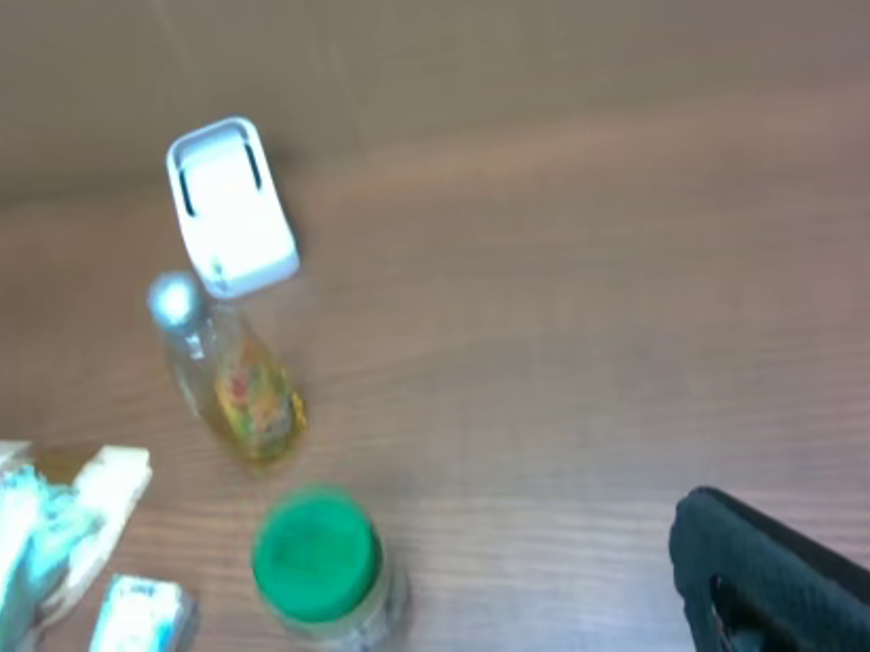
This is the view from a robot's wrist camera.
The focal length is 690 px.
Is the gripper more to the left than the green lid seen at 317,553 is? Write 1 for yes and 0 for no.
0
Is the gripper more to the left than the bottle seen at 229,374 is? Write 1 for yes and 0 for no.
0
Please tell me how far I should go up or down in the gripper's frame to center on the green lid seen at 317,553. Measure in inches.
Shift 8.1 in down.
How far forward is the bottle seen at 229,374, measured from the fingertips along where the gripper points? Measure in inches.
About 11.2 in along the axis.
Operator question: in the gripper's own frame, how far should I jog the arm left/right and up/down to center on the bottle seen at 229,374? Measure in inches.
It's 2.9 in left and 6.5 in down.
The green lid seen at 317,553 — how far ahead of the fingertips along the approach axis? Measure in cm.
About 18.4 cm, forward only.
